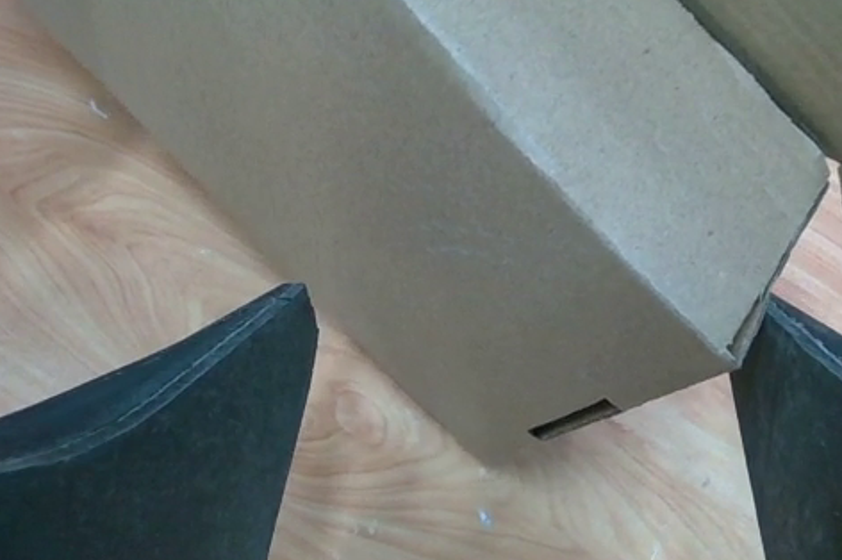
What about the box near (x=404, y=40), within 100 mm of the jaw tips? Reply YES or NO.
YES.
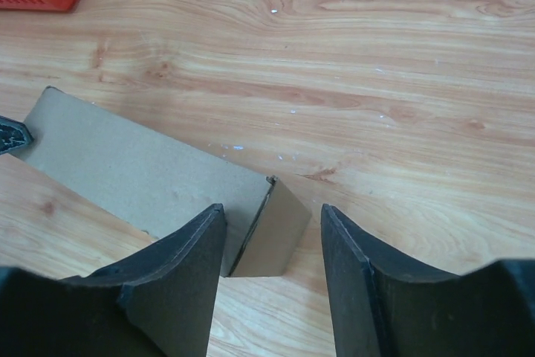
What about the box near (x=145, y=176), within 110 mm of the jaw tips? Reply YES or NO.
YES.
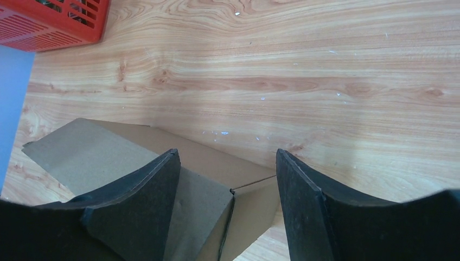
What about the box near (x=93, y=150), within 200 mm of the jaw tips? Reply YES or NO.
YES.
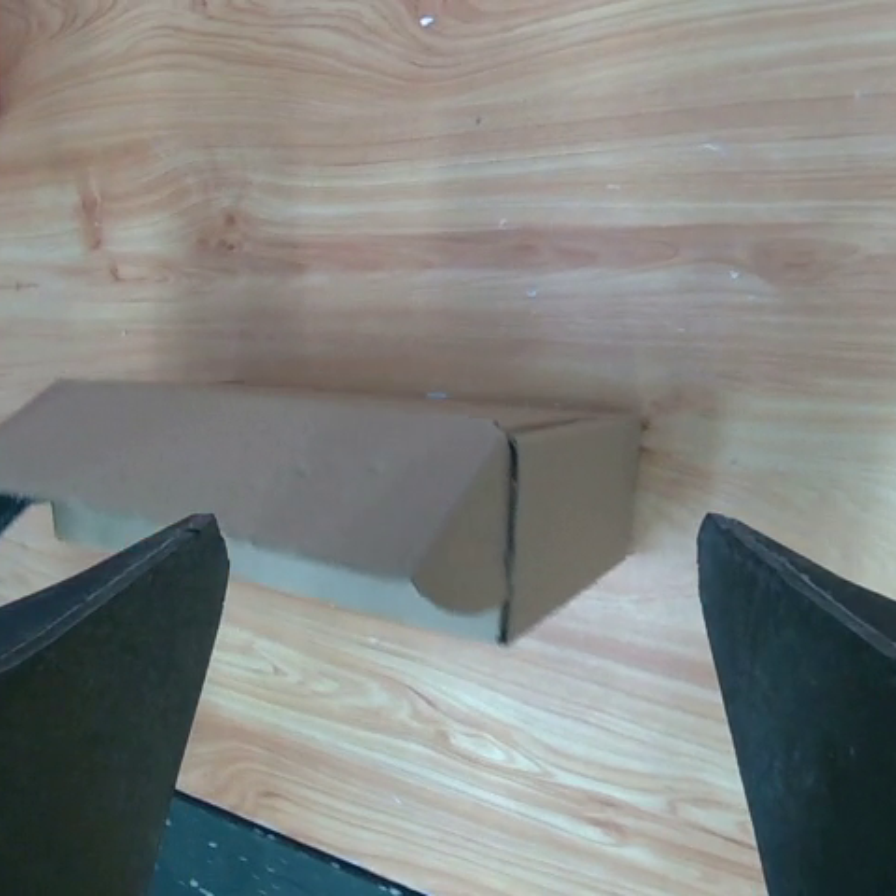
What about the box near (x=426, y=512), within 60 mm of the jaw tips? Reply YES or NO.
YES.
